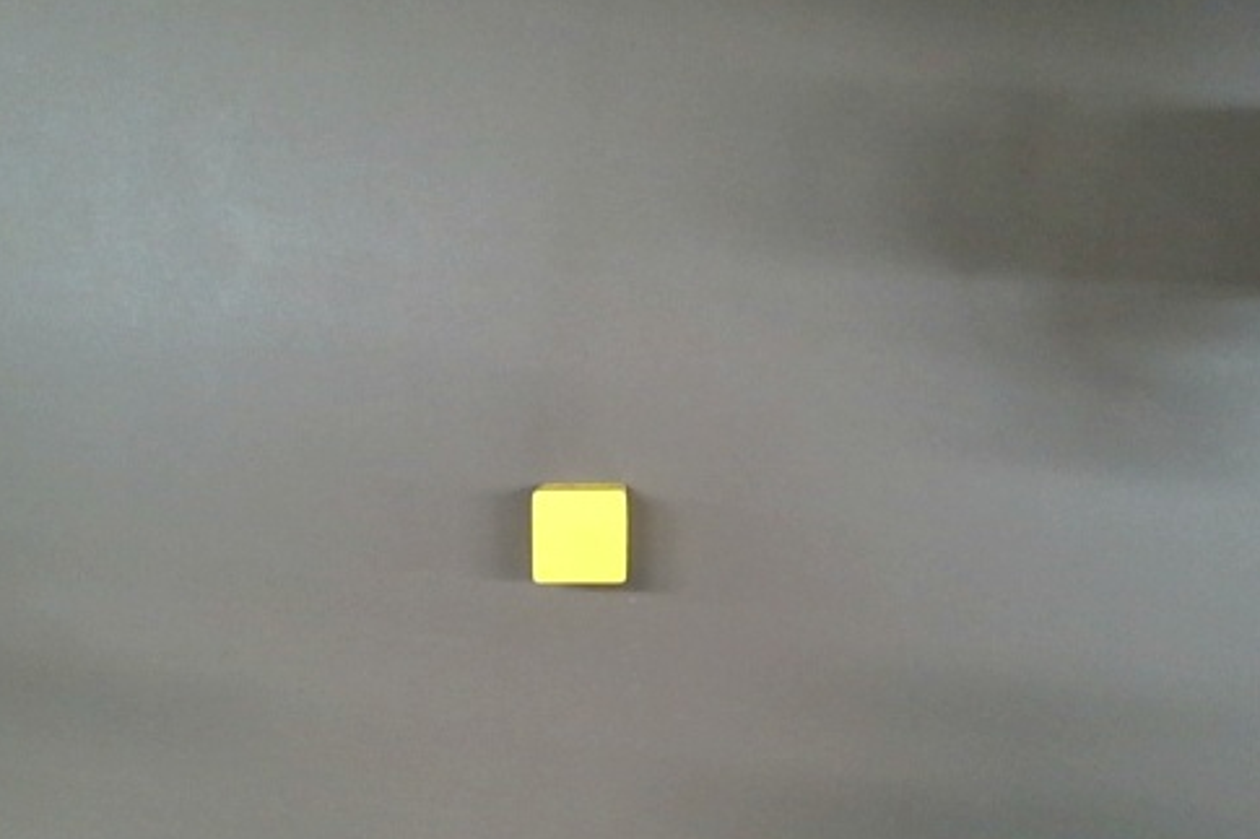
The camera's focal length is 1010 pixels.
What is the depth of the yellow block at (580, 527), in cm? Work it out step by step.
Real size ~ 5.2 cm
Endpoints: (580, 484), (580, 583)
Apparent size = 583 - 484 = 99 px
Distance = focal length * real size / apparent size = 1010 * 5.2 / 99 = 53.1 cm
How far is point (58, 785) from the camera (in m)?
0.627
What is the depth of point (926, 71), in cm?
53.7
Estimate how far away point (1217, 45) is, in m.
0.525
